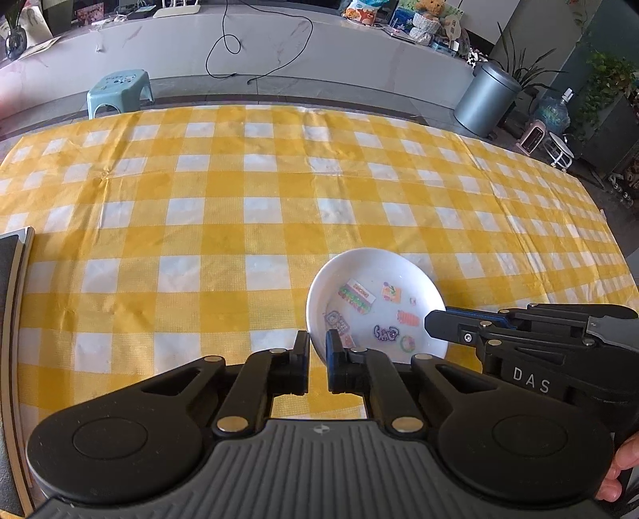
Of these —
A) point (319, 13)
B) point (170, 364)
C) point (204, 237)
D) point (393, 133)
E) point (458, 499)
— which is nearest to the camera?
point (458, 499)

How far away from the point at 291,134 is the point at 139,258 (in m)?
0.19

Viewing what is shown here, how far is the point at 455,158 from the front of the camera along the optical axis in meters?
0.35

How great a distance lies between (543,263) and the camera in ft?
0.97

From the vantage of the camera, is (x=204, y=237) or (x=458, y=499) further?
(x=204, y=237)

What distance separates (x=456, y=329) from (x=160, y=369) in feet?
0.59

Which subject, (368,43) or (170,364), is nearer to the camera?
(170,364)

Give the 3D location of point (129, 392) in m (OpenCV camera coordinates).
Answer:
(-0.051, 0.034, 0.063)

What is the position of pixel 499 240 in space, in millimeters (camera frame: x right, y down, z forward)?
(199, -29, 288)

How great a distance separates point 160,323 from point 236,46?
1.25 metres

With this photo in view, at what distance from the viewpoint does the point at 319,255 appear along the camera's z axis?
8.67 inches

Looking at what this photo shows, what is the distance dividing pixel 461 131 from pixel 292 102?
2.873 feet

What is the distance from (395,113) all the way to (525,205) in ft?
3.42

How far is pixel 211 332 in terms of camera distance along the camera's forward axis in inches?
6.79

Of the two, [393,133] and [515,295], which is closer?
[515,295]

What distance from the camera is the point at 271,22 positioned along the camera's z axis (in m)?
0.89

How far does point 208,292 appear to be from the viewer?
18.5 cm

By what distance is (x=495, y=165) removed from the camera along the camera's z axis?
1.251 feet

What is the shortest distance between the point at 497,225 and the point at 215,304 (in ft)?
1.01

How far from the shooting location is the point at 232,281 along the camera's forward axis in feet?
0.63

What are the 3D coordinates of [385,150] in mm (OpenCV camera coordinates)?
(74, -131, 314)

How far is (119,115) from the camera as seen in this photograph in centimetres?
25.3

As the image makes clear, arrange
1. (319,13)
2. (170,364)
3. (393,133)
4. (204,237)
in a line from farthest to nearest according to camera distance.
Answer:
(319,13)
(393,133)
(204,237)
(170,364)
